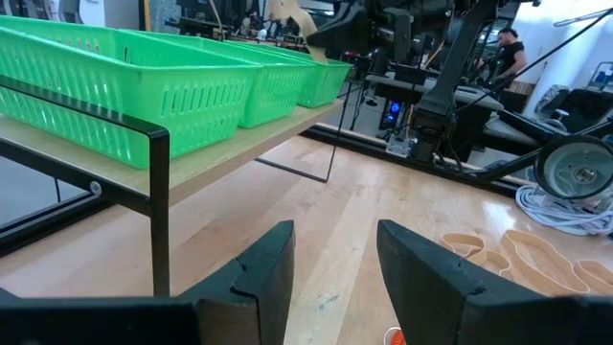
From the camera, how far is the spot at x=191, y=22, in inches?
about 124.1 inches
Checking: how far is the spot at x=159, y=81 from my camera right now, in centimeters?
about 14.5 centimeters
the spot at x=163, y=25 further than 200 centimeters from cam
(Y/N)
Y
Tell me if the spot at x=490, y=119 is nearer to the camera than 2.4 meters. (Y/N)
Y
